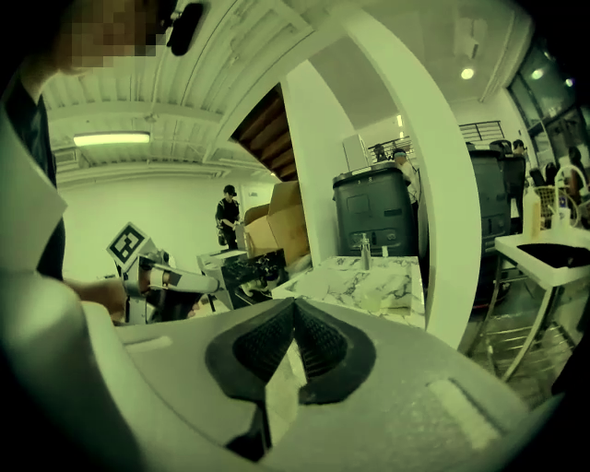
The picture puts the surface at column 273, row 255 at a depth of 101.1 cm.
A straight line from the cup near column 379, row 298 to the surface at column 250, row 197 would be 375.3 cm long.
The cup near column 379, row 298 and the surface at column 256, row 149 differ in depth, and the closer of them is the cup near column 379, row 298.
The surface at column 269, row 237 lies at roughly 114.2 cm from the camera.
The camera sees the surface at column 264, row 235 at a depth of 119.6 cm.
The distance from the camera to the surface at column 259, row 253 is 102.4 cm.
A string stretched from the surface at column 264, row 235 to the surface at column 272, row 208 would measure 27.1 cm.
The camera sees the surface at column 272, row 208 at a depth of 105.4 cm.
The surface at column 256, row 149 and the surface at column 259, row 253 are 212.7 cm apart.
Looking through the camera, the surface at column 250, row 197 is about 367.8 cm away.
